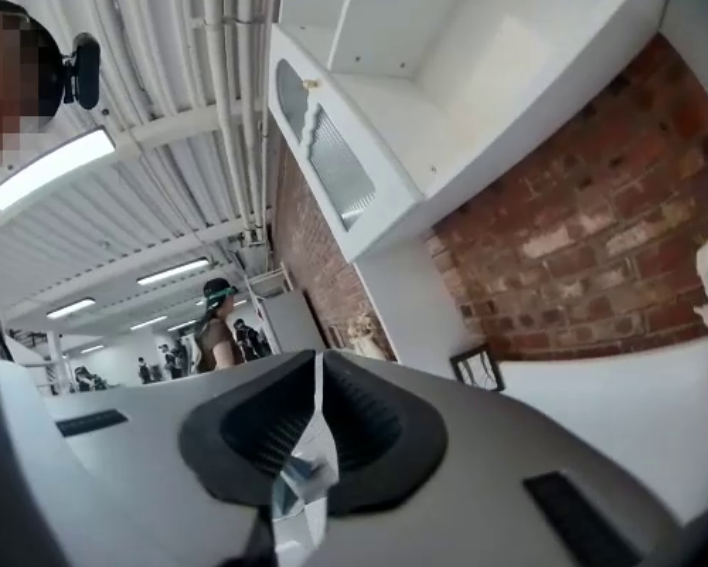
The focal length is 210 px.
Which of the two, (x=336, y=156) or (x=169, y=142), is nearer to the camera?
(x=336, y=156)

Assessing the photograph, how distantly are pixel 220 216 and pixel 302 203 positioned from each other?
1.819 m

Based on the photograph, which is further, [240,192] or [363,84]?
[240,192]

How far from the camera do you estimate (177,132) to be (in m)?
0.992

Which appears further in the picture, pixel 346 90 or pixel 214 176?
pixel 214 176

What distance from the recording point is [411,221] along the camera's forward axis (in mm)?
393

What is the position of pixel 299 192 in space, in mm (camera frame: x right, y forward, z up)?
(-429, 1577, 733)

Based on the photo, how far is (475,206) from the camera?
20.54 inches

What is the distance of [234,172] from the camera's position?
4.858 feet

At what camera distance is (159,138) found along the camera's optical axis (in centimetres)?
92.5

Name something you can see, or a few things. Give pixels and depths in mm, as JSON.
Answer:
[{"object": "small knob", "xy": [309, 85], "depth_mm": 315}, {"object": "door", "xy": [340, 162], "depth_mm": 407}]

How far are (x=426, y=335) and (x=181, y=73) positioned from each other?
6.570 feet

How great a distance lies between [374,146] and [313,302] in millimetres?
2340

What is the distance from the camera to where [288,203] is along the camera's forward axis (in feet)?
6.451

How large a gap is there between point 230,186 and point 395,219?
258.8cm

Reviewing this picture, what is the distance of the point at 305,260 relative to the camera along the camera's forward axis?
2184 mm

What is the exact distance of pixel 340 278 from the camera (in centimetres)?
154.8

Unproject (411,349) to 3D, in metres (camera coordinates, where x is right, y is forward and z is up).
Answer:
(0.149, 0.557, -0.170)
